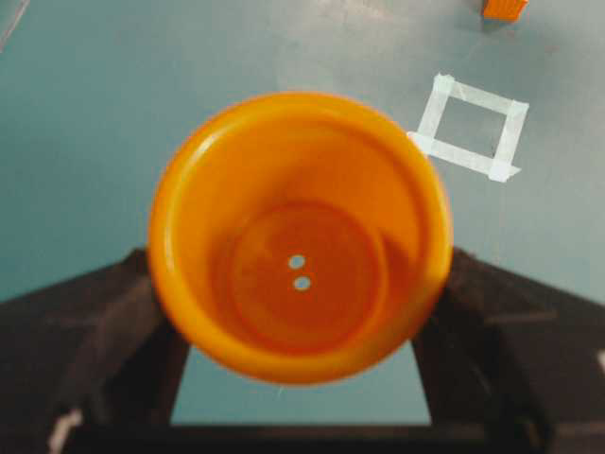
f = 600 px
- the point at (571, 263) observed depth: 15.1 in
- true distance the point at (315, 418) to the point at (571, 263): 7.5 in
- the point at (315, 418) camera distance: 14.1 in
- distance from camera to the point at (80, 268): 14.8 in
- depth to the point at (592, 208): 15.4 in
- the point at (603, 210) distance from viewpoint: 15.4 in
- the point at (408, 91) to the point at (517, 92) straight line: 2.9 in
